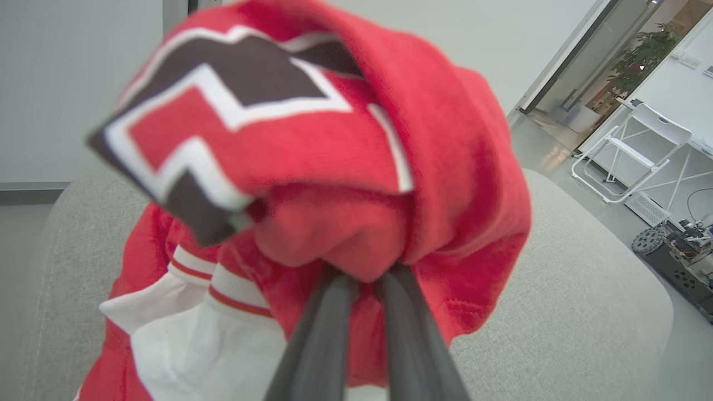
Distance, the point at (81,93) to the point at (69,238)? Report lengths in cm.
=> 36.7 centimeters
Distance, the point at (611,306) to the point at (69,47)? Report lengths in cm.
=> 89.1 centimeters
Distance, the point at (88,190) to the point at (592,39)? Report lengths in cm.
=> 427.5 centimeters
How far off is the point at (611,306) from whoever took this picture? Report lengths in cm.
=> 40.1 centimeters
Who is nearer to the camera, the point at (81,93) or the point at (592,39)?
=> the point at (81,93)
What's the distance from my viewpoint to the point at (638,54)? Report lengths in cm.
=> 289.9 centimeters
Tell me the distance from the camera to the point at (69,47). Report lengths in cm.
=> 36.9 centimeters
